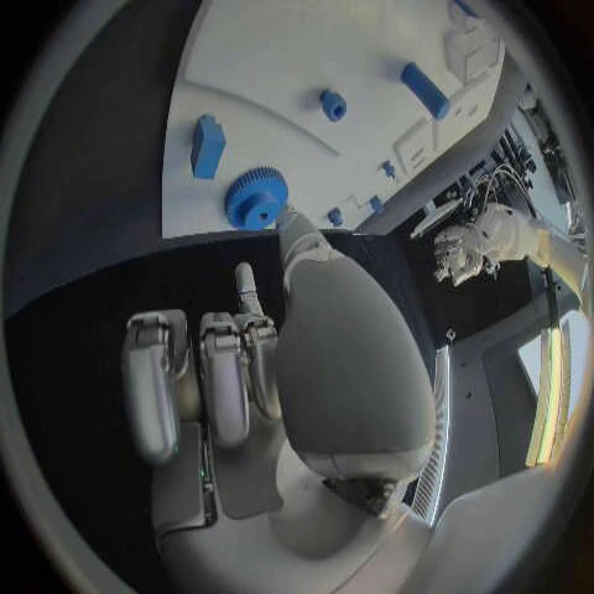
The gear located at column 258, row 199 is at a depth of 13cm.
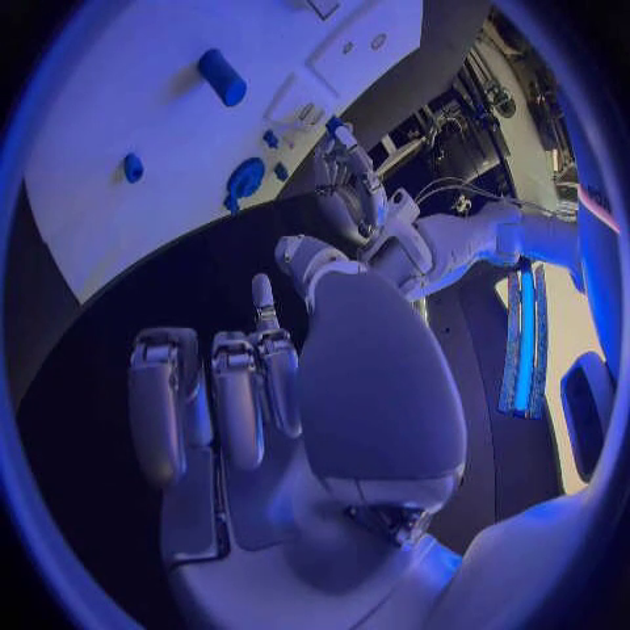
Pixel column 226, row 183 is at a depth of 20cm.
